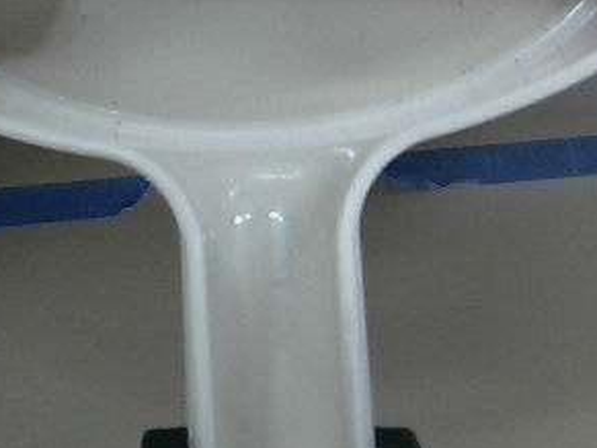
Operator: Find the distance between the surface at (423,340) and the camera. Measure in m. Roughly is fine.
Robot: 0.24 meters
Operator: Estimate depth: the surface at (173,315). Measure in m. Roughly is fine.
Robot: 0.24 meters
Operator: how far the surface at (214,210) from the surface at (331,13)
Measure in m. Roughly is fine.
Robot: 0.09 meters
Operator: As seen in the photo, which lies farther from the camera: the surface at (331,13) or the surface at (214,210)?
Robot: the surface at (331,13)
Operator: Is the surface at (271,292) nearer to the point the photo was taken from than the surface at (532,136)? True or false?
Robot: true
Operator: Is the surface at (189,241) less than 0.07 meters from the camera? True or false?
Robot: false
